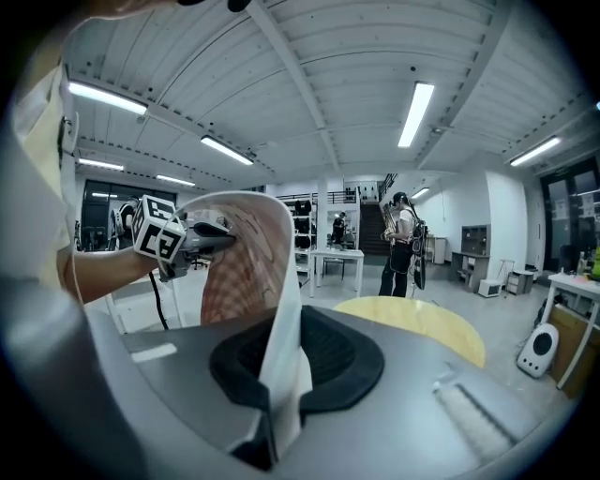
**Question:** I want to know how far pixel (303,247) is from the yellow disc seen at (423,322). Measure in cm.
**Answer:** 291.1 cm.

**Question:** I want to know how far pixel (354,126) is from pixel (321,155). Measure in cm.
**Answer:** 119.3 cm.

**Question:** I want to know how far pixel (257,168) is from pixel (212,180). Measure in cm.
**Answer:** 223.3 cm.

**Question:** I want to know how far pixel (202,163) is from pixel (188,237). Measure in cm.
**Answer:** 425.3 cm.

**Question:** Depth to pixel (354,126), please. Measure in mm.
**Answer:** 1841 mm.

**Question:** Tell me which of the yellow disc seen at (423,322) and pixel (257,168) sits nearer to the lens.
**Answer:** The yellow disc seen at (423,322).

